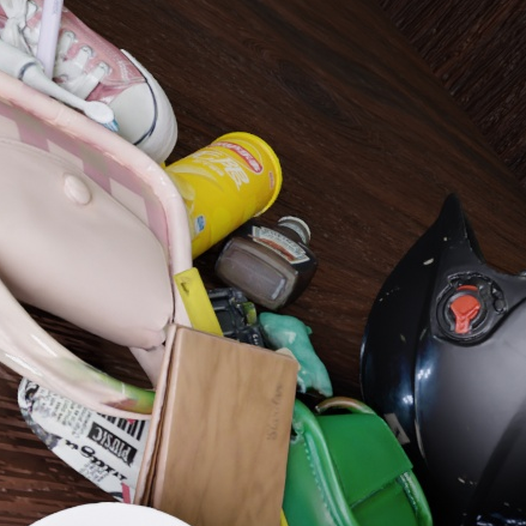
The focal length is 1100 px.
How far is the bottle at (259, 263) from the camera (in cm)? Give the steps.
Edges: (214, 264), (316, 264)
Actual size ~ 9.0 cm
Apparent size = 316 - 214 = 102 px
Distance from the camera = focal length * actual size / apparent size = 1100 * 9.0 / 102 = 97.1 cm
